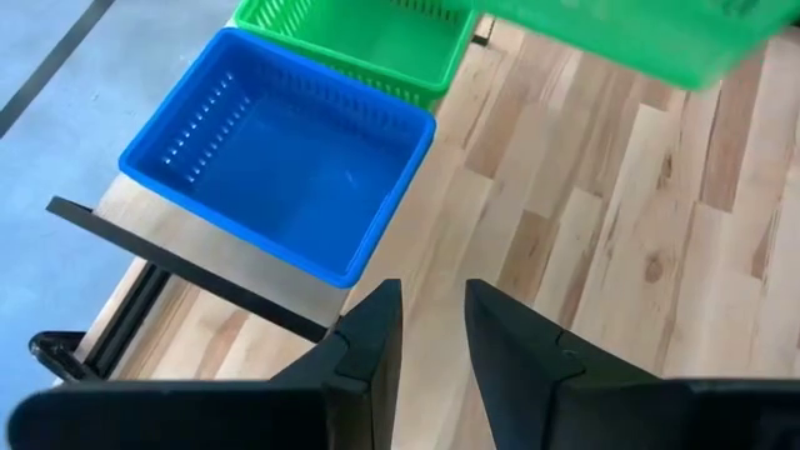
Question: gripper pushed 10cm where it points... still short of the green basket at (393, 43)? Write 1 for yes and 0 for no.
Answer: 1

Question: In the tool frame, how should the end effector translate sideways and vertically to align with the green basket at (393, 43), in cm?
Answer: Go 2.0cm left and 8.7cm up.

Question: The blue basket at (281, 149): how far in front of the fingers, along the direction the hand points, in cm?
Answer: Estimated 20.3cm.

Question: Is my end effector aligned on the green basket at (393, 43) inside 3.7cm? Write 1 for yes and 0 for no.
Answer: 0

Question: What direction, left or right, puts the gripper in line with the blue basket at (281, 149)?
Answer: I'd say left.

